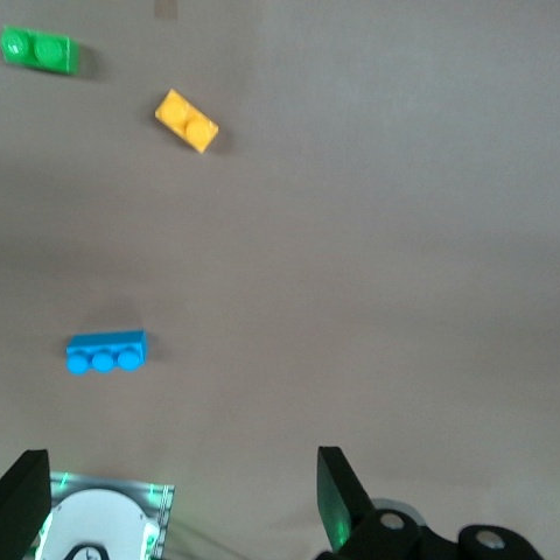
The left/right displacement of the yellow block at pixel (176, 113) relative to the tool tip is 29 mm left.
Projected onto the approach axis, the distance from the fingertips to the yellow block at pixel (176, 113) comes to 309 mm.
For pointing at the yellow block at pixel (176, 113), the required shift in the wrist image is up.
